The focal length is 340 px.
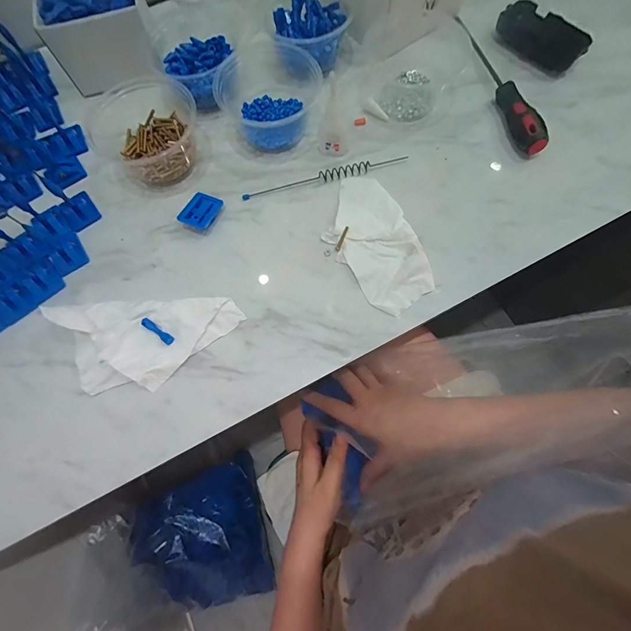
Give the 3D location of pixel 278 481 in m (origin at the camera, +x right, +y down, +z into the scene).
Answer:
(-0.056, 0.248, 0.501)

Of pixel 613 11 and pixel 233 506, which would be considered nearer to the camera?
pixel 613 11

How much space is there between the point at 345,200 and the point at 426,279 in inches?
4.97

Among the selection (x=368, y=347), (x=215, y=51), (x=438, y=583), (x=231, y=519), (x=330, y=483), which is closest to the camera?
(x=438, y=583)

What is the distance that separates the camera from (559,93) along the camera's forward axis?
1.330 feet

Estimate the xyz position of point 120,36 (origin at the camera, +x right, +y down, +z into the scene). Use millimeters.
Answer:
(-227, -325, 395)

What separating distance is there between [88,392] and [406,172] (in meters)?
0.41

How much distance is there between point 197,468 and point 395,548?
25.13 inches

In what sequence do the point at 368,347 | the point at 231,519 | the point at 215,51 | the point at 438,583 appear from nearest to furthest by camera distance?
1. the point at 438,583
2. the point at 368,347
3. the point at 215,51
4. the point at 231,519

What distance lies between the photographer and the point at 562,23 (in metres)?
0.41

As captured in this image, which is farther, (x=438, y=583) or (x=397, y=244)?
(x=397, y=244)

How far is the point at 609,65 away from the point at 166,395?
0.63m

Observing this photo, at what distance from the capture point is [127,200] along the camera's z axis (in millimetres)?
397

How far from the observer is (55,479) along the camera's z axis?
1.012ft

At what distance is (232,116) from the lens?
1.418 ft

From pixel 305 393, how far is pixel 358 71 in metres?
0.42

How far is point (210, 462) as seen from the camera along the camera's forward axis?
802mm

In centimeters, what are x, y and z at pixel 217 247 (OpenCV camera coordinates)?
(-10.9, -7.6, 37.6)

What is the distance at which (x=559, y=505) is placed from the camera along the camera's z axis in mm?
231

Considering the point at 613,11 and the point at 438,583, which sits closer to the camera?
the point at 438,583

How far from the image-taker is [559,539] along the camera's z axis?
8.08 inches

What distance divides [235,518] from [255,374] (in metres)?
0.58

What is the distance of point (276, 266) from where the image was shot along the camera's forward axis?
14.41 inches
